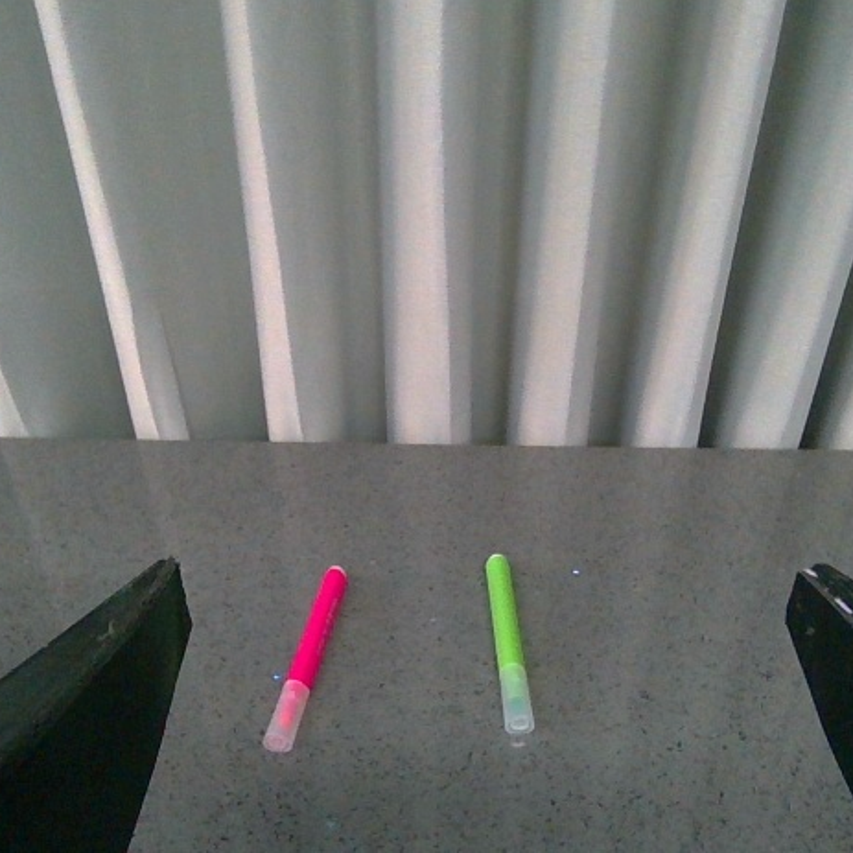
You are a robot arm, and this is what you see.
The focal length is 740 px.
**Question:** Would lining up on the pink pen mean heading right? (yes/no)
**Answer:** No.

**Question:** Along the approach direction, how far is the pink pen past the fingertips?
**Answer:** The pink pen lies ahead of the gripper tips, along the gripper axis, by 0.220 metres.

